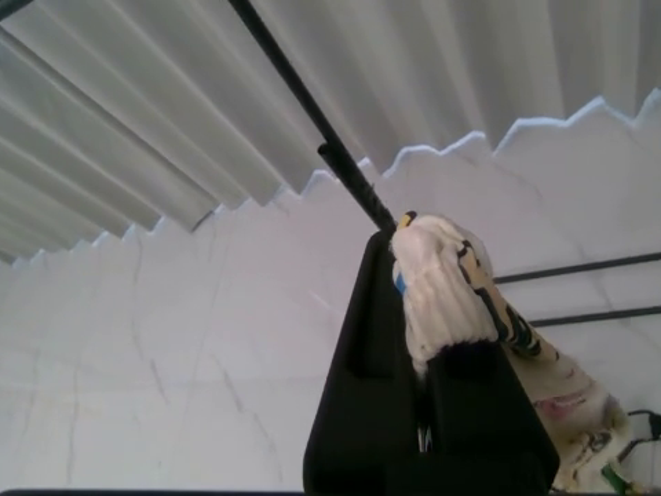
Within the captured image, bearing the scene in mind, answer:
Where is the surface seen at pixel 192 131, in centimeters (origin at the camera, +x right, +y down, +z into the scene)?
(-48.1, -40.8, 160.0)

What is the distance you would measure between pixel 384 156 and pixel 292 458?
1.040m

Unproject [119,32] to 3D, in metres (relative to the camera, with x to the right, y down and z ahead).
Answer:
(-0.600, -0.616, 1.308)

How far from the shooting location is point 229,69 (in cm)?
140.4

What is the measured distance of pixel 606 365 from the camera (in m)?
1.009

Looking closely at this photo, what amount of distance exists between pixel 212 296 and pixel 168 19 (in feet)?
3.159

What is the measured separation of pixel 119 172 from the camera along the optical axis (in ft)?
5.870

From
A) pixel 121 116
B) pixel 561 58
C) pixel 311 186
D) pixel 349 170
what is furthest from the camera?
pixel 311 186

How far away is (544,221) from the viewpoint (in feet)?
4.127

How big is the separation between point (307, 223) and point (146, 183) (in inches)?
27.39

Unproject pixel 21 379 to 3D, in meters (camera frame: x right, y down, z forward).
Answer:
(-1.376, 0.589, 2.072)

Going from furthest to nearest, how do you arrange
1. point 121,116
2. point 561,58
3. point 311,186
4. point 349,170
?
point 311,186
point 121,116
point 561,58
point 349,170

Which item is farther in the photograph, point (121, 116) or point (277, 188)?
point (277, 188)

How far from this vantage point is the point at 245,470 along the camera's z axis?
4.352ft

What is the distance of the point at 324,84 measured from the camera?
4.503 feet

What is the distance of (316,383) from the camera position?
1349 millimetres

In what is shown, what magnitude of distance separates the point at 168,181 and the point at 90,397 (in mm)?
910

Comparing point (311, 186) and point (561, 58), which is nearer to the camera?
point (561, 58)

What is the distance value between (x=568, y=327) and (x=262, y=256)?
1.094 m

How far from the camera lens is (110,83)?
4.781 feet

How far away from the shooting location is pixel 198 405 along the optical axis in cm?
153.4

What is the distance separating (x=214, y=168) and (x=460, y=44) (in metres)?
1.018

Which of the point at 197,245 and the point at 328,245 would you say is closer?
the point at 328,245
